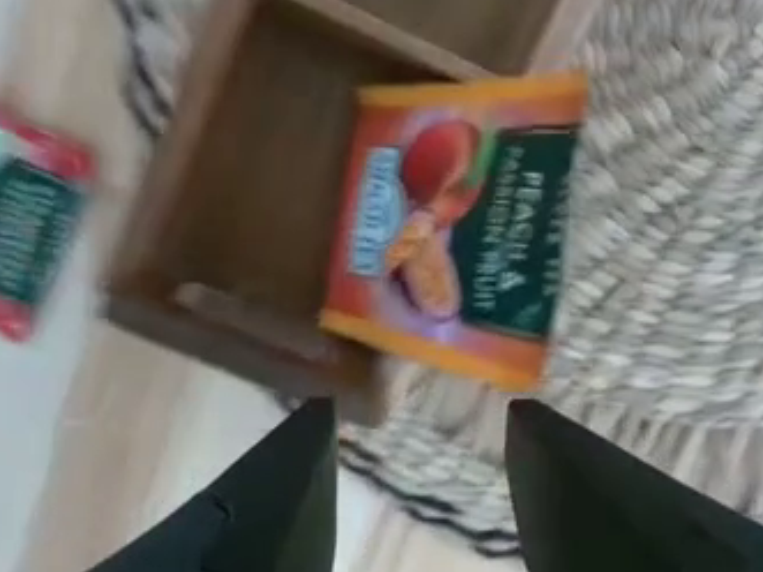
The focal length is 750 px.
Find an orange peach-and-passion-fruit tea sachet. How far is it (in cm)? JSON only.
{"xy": [448, 247], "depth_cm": 16.6}
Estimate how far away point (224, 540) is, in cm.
6.5
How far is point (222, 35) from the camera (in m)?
0.16
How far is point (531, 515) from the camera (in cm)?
9.5
